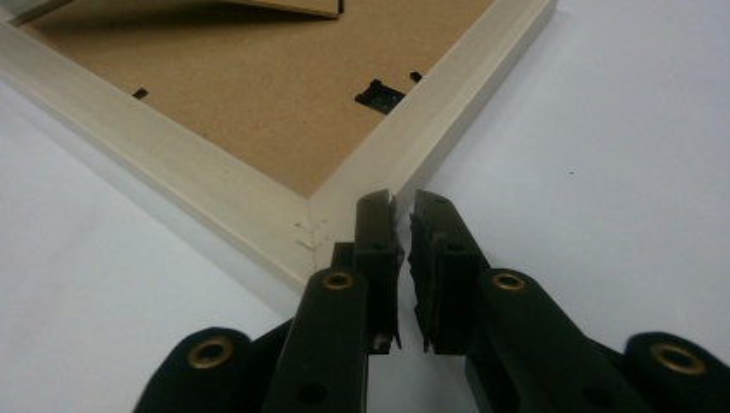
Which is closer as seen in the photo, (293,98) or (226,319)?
(226,319)

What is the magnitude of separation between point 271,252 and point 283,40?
133mm

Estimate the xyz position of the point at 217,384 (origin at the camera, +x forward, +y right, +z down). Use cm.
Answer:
(4.9, -1.9, 2.4)

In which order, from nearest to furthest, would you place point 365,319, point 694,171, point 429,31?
1. point 365,319
2. point 694,171
3. point 429,31

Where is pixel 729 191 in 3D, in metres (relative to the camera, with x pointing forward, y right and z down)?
(0.137, 0.134, -0.005)

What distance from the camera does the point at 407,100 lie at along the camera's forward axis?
0.433 feet

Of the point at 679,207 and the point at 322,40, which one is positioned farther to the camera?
the point at 322,40

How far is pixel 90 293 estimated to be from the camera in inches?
5.02

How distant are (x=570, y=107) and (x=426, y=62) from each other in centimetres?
6.8

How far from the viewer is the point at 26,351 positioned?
0.118 metres

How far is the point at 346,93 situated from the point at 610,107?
11.7 centimetres

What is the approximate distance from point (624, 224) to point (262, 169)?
0.128 meters

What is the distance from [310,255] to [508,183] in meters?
0.089

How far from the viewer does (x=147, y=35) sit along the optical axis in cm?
20.0

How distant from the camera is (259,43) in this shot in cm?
18.6

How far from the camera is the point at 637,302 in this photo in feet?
0.382

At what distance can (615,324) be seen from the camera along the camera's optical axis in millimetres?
113

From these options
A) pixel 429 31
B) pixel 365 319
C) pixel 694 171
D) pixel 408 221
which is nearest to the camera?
pixel 365 319

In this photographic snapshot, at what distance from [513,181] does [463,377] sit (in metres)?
0.076

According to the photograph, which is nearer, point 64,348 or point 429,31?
point 64,348

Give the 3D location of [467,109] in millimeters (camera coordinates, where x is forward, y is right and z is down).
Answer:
(133, 37, -35)

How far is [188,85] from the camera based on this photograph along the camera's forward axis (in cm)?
17.2

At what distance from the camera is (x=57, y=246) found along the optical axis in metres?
0.139
